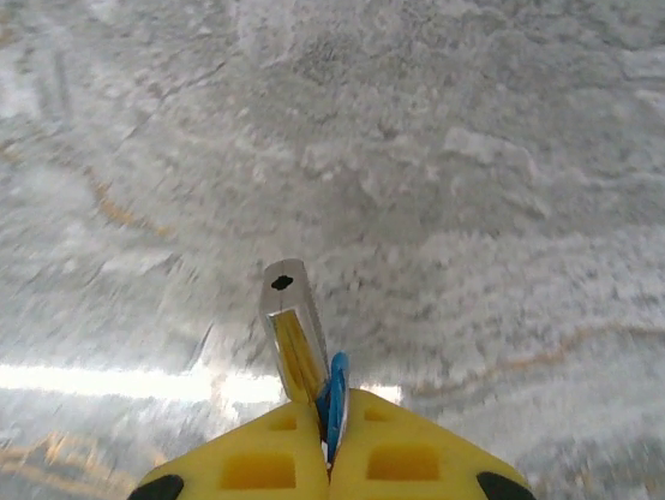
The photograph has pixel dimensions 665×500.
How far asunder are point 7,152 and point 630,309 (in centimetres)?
13.3

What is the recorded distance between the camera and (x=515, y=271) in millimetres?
99

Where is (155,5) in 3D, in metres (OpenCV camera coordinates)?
(-0.032, -0.044, 0.082)

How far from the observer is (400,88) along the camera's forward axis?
0.287ft

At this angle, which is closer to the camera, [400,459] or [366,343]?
[400,459]

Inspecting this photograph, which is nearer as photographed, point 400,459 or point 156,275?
point 400,459

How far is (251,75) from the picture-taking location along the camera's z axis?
0.086 m

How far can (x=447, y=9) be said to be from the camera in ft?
0.274

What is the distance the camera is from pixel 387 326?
10.3 centimetres

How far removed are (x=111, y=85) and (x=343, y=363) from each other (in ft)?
0.227

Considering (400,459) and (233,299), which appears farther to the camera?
(233,299)

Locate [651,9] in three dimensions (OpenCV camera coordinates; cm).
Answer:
(5.7, -4.3, 8.4)

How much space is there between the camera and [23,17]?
8.2 cm

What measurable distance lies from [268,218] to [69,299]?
0.047 metres

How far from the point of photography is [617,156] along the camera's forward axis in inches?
3.63

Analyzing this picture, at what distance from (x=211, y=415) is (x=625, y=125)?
10.7 centimetres

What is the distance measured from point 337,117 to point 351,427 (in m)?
0.056

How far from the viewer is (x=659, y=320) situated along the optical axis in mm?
104

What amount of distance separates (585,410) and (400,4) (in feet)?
0.322

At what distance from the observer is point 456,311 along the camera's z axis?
4.02 inches

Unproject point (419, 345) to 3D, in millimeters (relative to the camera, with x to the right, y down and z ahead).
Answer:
(19, 21, 104)
